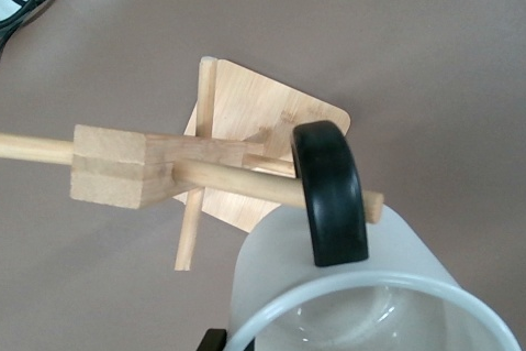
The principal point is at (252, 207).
1. Can you work out the 3D position of the black loop handle relative to the camera? Please use x right, y up, z backward and give the numbers in inches.
(0.8, 0.5, -4.9)
2. Can you work out the 3D position of the cup relative to the camera? Please use x right, y up, z backward and give the numbers in inches.
(2.4, -2.3, -7.9)
